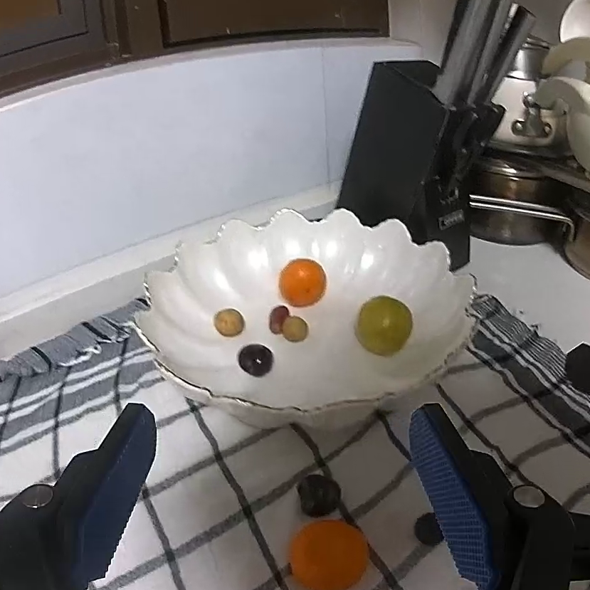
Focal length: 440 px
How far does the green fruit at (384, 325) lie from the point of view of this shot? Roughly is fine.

0.35 m

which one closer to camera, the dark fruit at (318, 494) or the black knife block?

the dark fruit

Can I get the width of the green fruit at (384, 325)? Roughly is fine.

0.05 m

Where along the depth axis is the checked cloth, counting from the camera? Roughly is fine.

0.30 m

